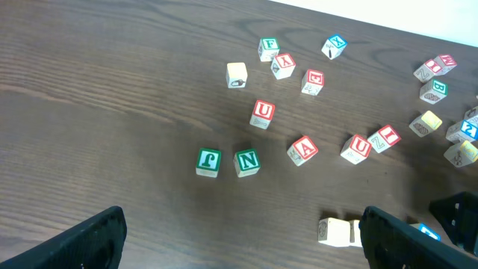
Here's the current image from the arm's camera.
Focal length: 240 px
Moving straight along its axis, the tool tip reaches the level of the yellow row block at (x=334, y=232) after 0.154 m.
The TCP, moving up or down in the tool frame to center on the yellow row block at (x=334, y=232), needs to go 0.177 m down.
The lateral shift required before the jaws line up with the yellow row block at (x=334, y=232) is 0.121 m right.
